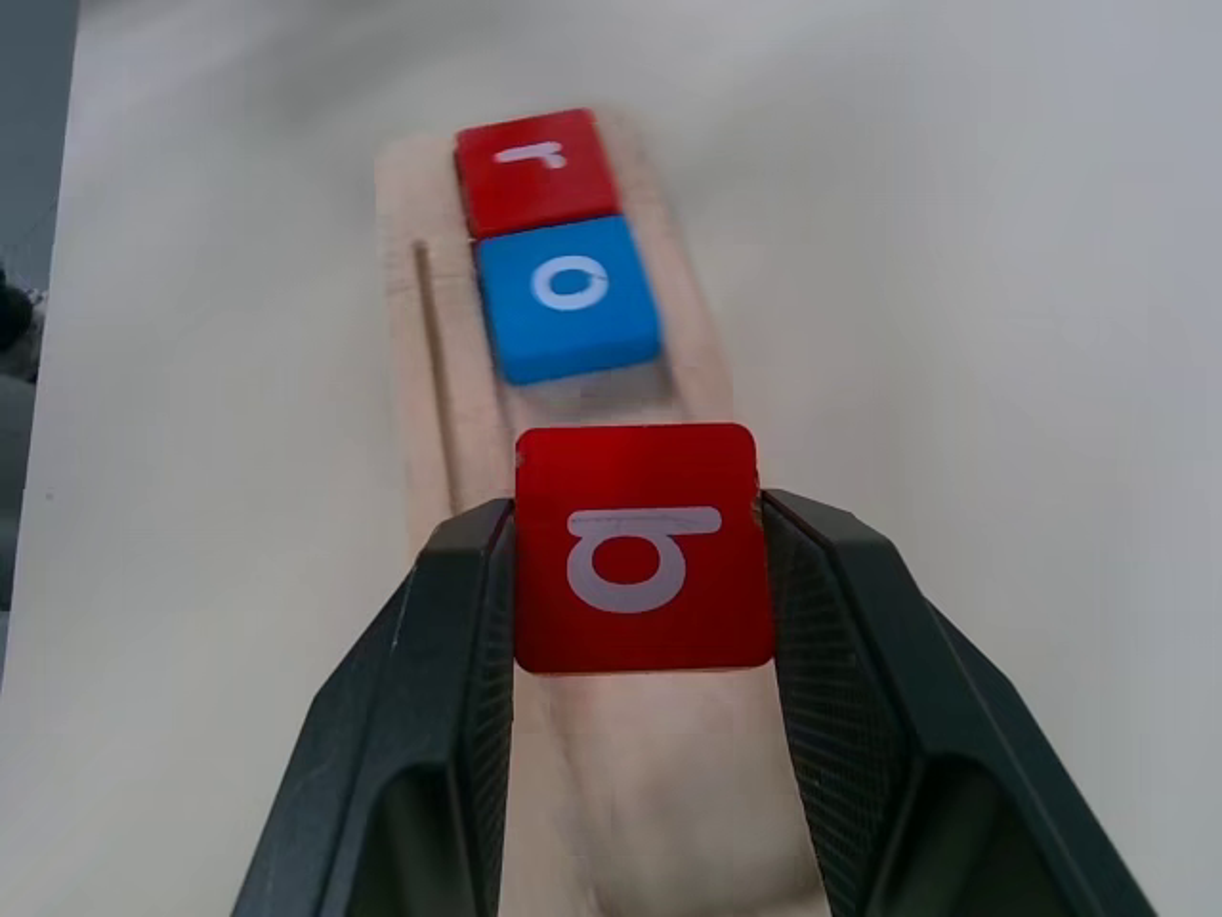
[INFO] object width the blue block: 1.2 inches
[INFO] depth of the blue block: 5.5 inches
